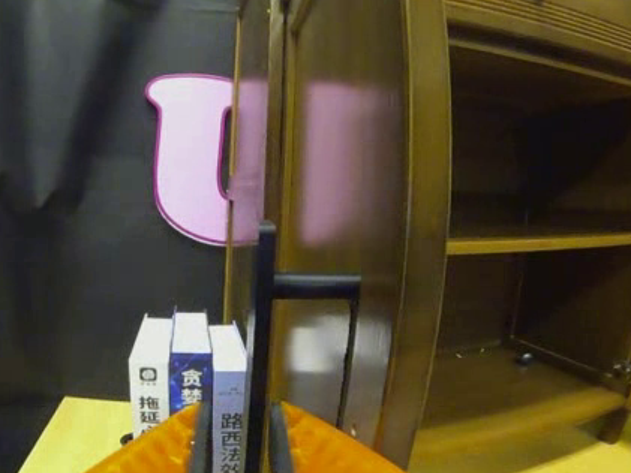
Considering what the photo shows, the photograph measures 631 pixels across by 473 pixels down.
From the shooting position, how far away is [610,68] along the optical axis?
404 mm

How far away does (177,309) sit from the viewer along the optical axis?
676mm

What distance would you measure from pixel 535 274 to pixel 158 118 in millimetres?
681

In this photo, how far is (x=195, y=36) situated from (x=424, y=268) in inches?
25.28

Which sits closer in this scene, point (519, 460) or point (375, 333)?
point (375, 333)

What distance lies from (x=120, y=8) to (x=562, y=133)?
0.721 m

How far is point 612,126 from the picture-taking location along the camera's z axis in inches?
23.16

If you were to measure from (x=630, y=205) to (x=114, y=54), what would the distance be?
2.529ft

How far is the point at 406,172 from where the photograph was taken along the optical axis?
121 mm

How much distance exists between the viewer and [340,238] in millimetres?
187

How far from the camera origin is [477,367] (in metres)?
0.700

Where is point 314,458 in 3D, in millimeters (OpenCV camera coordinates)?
(2, 65, 112)

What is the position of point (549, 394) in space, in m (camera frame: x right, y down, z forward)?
(0.329, 0.252, 0.576)

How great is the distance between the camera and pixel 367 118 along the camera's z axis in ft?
0.499

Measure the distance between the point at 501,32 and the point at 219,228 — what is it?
0.479 m

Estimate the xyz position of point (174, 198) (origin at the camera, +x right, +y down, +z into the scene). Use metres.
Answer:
(-0.200, -0.060, 0.657)

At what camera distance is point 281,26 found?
0.342m

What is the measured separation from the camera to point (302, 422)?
133 mm

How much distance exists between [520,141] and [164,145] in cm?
58.2

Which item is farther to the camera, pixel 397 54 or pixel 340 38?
pixel 340 38

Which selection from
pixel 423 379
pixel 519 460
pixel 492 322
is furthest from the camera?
pixel 492 322

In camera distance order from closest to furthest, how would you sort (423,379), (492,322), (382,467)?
(382,467) < (423,379) < (492,322)

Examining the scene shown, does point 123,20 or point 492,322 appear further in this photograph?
point 492,322
